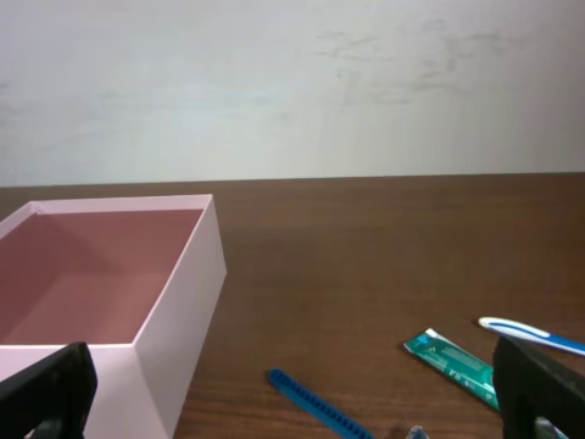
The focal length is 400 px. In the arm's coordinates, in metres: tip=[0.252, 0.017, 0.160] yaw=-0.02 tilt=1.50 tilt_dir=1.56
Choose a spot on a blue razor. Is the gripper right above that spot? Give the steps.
Blue razor: pixel (316, 404)
Where the gripper would land: below the picture
Gap right in the picture ≈ 0.010 m
Gap up in the picture ≈ 0.110 m
Picture right, in the arm's axes = (cos(yaw), sin(yaw)) = (cos(-0.02), sin(-0.02)) = (1.000, -0.020)
Picture up, in the arm's axes = (-sin(yaw), cos(yaw)) = (0.020, 1.000)
Move = gap right × picture right + gap up × picture up = 0.010 × (1.000, -0.020) + 0.110 × (0.020, 1.000) = (0.012, 0.110) m
Target = tip + move = (0.252, 0.017) + (0.012, 0.110) = (0.264, 0.127) m
Distance to move = √(0.012² + 0.110²) = 0.111 m
Lined up (within 0.02 m)? 0.111 ≥ 0.02, so no
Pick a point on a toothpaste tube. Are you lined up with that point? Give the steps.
Toothpaste tube: pixel (451, 361)
Where the gripper would land: below the picture
Gap right in the picture ≈ 0.110 m
Gap up in the picture ≈ 0.136 m
Picture right, in the arm's axes = (cos(yaw), sin(yaw)) = (cos(-0.02), sin(-0.02)) = (1.000, -0.020)
Picture up, in the arm's axes = (-sin(yaw), cos(yaw)) = (0.020, 1.000)
Move = gap right × picture right + gap up × picture up = 0.110 × (1.000, -0.020) + 0.136 × (0.020, 1.000) = (0.113, 0.134) m
Target = tip + move = (0.252, 0.017) + (0.113, 0.134) = (0.365, 0.151) m
Distance to move = √(0.113² + 0.134²) = 0.175 m
Lined up (within 0.02 m)? 0.175 ≥ 0.02, so no
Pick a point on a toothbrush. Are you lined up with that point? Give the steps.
Toothbrush: pixel (573, 348)
Where the gripper would land: below the picture
Gap right in the picture ≈ 0.204 m
Gap up in the picture ≈ 0.146 m
Picture right, in the arm's axes = (cos(yaw), sin(yaw)) = (cos(-0.02), sin(-0.02)) = (1.000, -0.020)
Picture up, in the arm's axes = (-sin(yaw), cos(yaw)) = (0.020, 1.000)
Move = gap right × picture right + gap up × picture up = 0.204 × (1.000, -0.020) + 0.146 × (0.020, 1.000) = (0.207, 0.142) m
Target = tip + move = (0.252, 0.017) + (0.207, 0.142) = (0.459, 0.159) m
Distance to move = √(0.207² + 0.142²) = 0.251 m
Lined up (within 0.02 m)? 0.251 ≥ 0.02, so no
